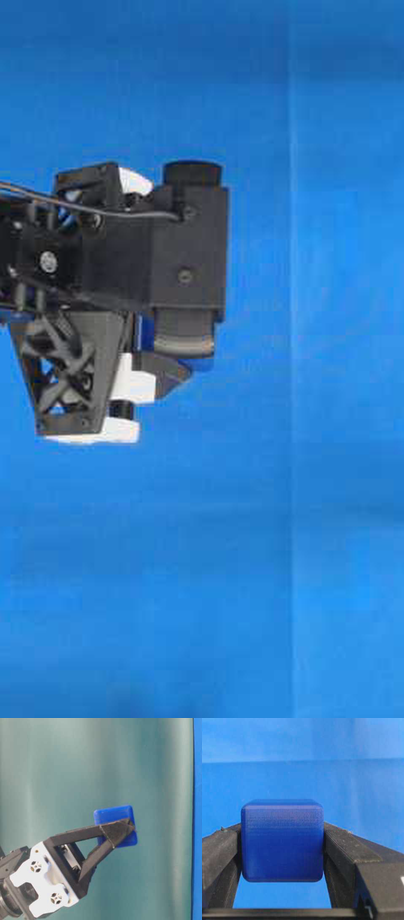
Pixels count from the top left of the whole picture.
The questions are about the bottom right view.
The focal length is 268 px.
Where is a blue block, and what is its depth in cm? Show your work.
Location: (282, 840)
Endpoints: (241, 840), (323, 840)
Size in the image = 323 - 241 = 82 px
True size ≈ 4.2 cm
Distance from the camera = focal length · true size / size in the image = 268 · 4.2 / 82 = 13.7 cm
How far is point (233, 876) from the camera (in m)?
0.140
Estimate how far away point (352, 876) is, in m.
0.102
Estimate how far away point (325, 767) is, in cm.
35.2
